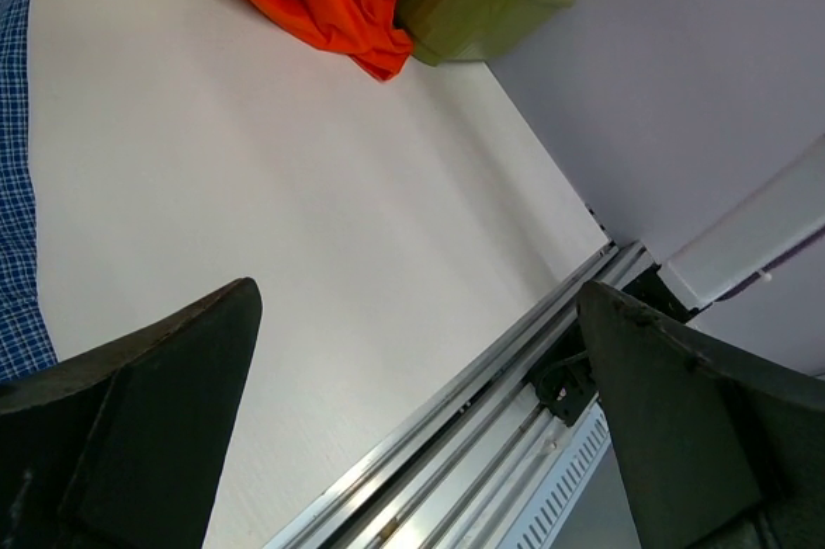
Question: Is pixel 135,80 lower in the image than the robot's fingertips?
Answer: No

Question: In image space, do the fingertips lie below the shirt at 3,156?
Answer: Yes

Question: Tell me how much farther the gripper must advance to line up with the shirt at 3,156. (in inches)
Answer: 6.4 inches

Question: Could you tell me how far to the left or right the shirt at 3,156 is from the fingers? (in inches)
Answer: Left: 10.4 inches

